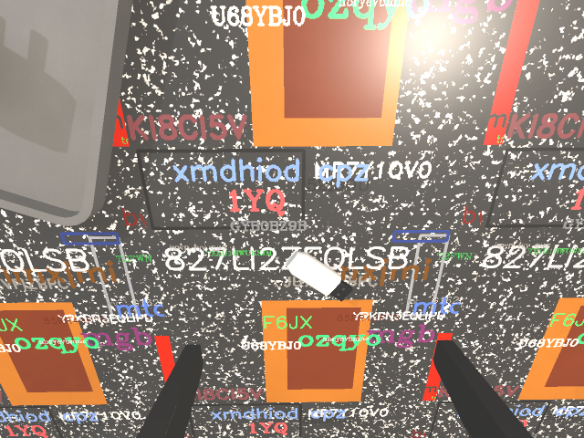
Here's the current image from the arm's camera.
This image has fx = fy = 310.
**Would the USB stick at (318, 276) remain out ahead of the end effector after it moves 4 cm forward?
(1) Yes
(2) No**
1

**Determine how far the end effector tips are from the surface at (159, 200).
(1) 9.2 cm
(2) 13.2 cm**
2

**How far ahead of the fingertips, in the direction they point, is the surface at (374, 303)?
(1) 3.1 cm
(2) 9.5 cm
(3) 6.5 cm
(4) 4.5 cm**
2

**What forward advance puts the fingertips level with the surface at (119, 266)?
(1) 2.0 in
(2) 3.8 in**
2

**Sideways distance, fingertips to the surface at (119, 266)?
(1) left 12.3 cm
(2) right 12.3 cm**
1

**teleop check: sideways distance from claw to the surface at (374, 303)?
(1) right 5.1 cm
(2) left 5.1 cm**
1

